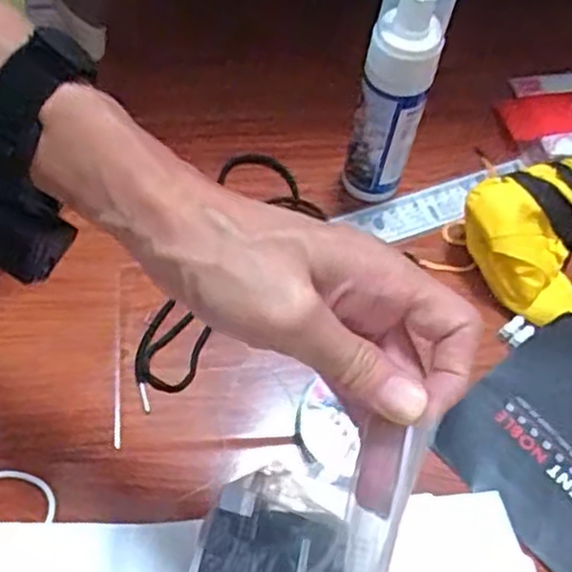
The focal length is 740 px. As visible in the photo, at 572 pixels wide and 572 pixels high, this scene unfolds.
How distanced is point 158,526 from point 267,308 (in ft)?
0.796

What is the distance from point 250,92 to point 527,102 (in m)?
0.231

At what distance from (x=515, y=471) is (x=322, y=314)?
0.958 feet

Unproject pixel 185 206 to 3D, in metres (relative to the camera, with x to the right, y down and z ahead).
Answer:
(-0.037, -0.029, 0.271)

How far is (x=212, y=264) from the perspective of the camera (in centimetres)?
26.1

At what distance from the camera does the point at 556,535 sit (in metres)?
0.471

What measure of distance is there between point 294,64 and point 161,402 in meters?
0.295

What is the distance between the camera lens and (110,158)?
0.893 ft

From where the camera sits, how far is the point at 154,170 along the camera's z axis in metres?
0.274

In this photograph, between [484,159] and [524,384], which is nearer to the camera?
[524,384]

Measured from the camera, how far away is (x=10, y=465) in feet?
1.532

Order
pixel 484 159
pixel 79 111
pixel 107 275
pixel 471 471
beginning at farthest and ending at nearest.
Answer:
pixel 484 159
pixel 107 275
pixel 471 471
pixel 79 111

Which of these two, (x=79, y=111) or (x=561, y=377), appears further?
(x=561, y=377)

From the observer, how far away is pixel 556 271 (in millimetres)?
539

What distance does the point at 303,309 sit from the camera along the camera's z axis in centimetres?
25.7

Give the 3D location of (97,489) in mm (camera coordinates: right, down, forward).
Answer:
(-122, 132, 463)

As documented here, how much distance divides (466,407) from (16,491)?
1.011 ft

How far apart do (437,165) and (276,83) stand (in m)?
0.149

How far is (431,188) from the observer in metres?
0.604

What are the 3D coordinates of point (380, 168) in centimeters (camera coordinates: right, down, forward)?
(7.0, -8.6, 55.8)

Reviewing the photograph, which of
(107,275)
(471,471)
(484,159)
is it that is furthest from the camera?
(484,159)

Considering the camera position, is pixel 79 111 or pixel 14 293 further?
pixel 14 293

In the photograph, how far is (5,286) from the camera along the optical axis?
20.96 inches
